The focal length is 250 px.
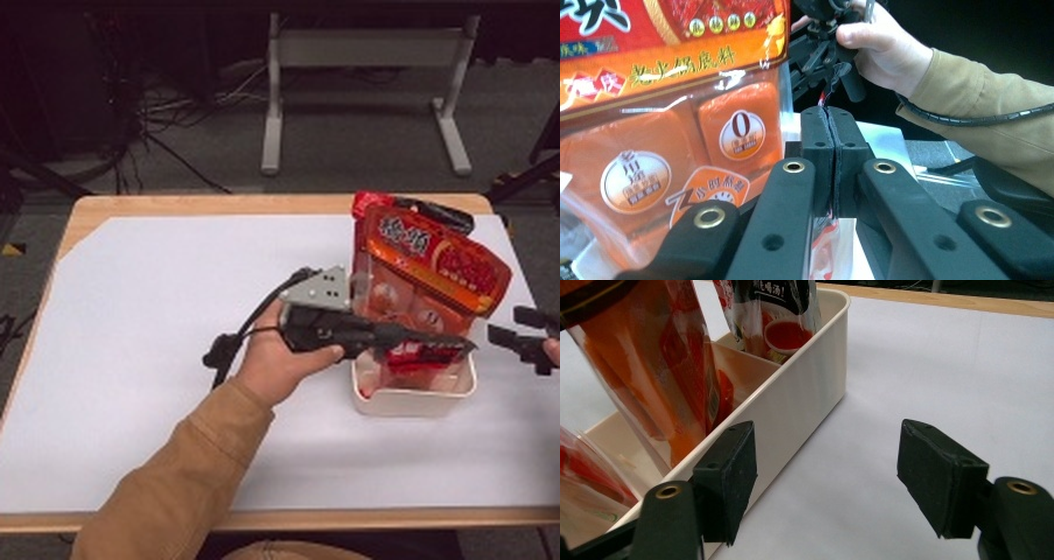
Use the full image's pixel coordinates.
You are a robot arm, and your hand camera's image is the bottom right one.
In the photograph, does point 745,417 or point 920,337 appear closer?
point 745,417

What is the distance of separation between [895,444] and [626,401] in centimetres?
18.1

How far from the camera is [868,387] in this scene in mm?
252

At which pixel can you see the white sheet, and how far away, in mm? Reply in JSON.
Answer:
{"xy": [938, 368], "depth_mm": 254}

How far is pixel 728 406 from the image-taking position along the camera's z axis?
26.2 cm

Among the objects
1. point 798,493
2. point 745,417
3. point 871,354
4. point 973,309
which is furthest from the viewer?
point 973,309

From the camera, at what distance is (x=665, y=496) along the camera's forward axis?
0.064 metres

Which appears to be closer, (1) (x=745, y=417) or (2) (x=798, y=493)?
(1) (x=745, y=417)

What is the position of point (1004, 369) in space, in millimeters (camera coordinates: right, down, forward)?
(188, -48, 239)

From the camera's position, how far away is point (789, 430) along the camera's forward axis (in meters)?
0.181

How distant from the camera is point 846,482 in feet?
0.630

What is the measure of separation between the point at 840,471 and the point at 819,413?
50mm

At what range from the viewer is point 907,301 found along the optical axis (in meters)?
0.376

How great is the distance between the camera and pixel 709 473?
6.7cm

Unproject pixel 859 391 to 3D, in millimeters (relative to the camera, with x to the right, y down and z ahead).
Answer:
(53, -28, 250)

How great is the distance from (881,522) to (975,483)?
115 mm

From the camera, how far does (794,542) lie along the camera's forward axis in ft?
0.559

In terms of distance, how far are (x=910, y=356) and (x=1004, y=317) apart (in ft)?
0.415
